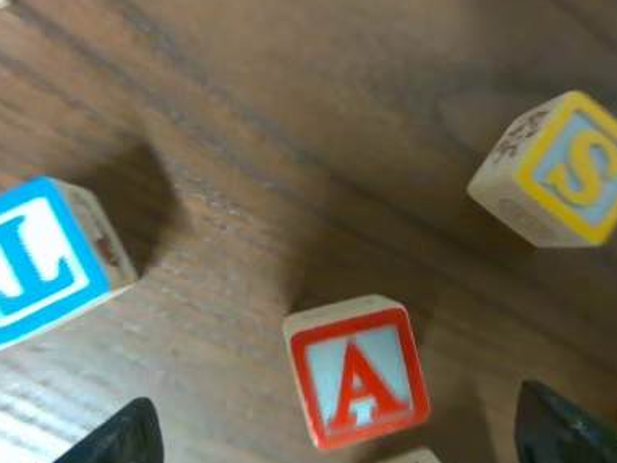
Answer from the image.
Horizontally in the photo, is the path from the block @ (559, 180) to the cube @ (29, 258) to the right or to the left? left
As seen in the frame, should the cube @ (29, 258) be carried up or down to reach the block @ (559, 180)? up
